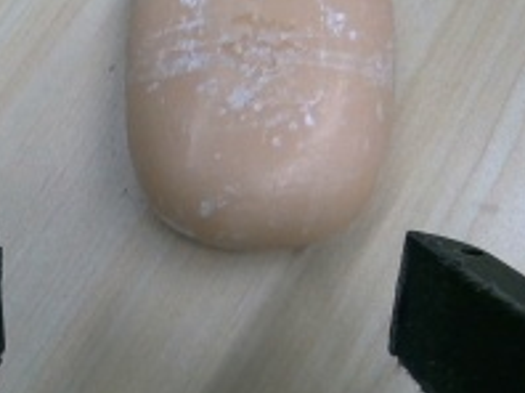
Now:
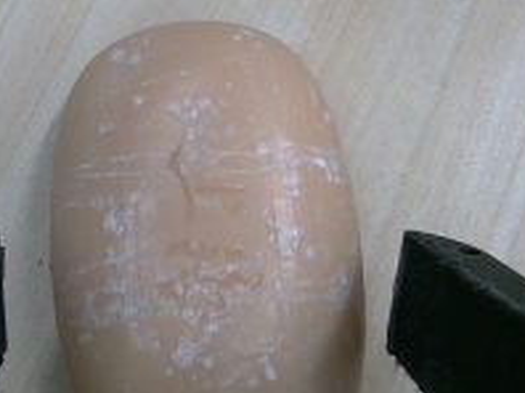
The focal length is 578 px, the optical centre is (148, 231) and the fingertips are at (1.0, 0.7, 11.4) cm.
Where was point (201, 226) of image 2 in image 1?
[262, 4]
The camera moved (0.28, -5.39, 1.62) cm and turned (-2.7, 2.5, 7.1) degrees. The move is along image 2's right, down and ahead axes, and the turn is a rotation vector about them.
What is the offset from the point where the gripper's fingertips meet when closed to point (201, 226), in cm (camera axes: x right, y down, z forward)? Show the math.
Match in image 1: (262, 4)
Lens distortion: small
With the camera's turn undone = (262, 4) rotated by (2.7, -2.5, -7.1) degrees = (207, -37)
Disparity in y = -37 - 226 = -263 px
Pixels from centre = -37 - 231 = -268 px
Depth = (focal length × move down - pixels from centre × move ahead) / disparity = (578 × (-5.39) - (-268) × 1.62) / (-263) = (-3115.42 - (-434.16)) / (-263) = -2681.26 / (-263) = 10.2 cm
Right of the camera = (x - centre x) × depth / focal length = (201 - 148) × 10.2 / 578 = 0.9 cm
Down from the camera = (y - centre y) × depth / focal length = (226 - 231) × 10.2 / 578 = -0.1 cm
From the fingertips = (right, down, depth) - fingertips = (0.9, -0.1, 10.2) - (1.0, 0.7, 11.4) = (-0.1, -0.8, -1.2) cm
Between the fingers? maybe
